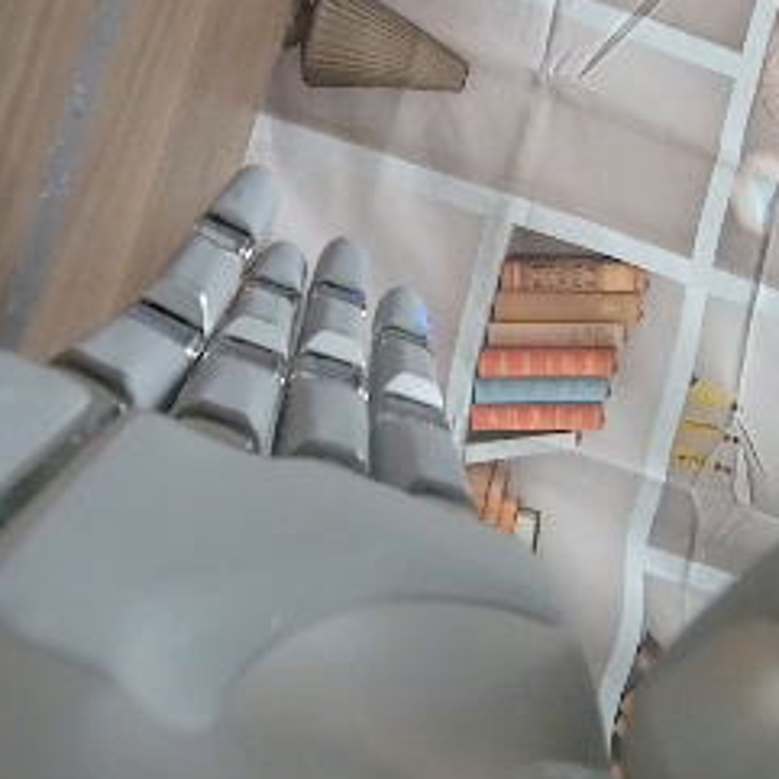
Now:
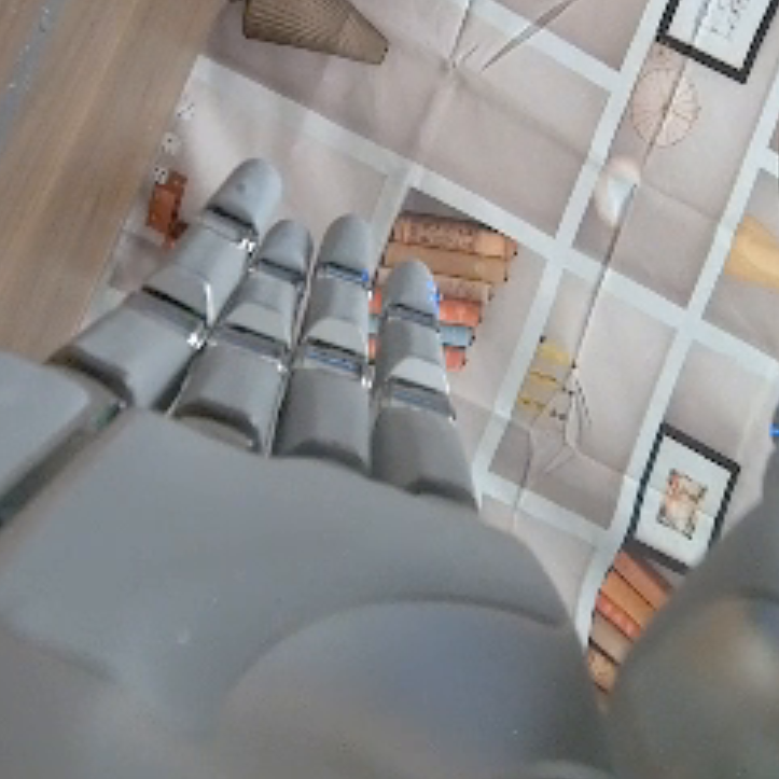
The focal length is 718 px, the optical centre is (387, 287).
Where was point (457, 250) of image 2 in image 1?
[578, 290]
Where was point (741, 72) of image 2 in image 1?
out of view
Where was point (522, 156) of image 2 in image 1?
[639, 170]
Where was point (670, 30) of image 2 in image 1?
out of view
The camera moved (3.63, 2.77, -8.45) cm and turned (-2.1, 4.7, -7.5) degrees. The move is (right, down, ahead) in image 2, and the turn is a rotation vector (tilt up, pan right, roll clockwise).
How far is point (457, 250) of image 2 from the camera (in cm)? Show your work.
In image 1: (578, 290)
Lens distortion: small
Corrected for the turn = (578, 290) rotated by (2.1, -4.7, 7.5) degrees = (516, 285)
Disparity in x = 516 - 457 = 59 px
Pixels from centre = 516 - 387 = 129 px
Depth = (focal length × move right - pixels from centre × move ahead) / disparity = (718 × 3.63 - 129 × (-8.45)) / 59 = (2606.34 - (-1090.05)) / 59 = 3696.39 / 59 = 62.7 cm
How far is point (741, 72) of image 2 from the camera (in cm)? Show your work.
In image 1: out of view, so can't triangulate
Depth ≈ 66.5 cm
